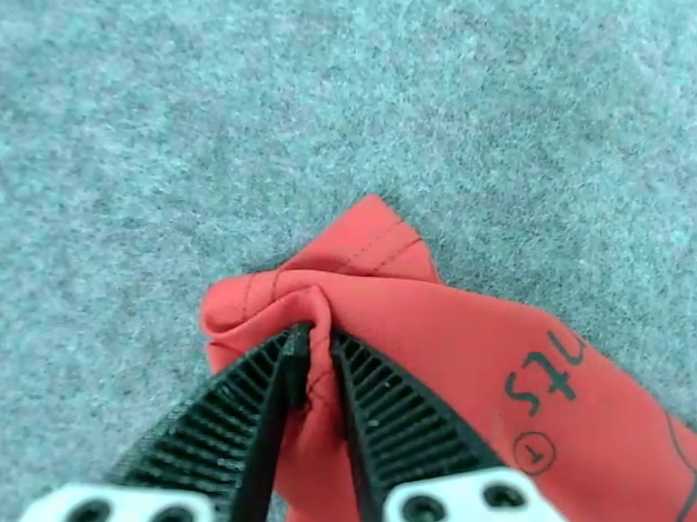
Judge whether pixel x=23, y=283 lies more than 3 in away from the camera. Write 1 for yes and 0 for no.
1
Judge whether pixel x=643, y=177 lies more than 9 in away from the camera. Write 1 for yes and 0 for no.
0
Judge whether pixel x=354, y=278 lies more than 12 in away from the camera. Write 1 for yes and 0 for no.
0
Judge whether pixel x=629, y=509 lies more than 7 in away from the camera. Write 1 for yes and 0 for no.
0
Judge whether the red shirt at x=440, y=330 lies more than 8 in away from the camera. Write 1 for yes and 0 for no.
0
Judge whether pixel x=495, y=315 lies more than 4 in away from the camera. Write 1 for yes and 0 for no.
1
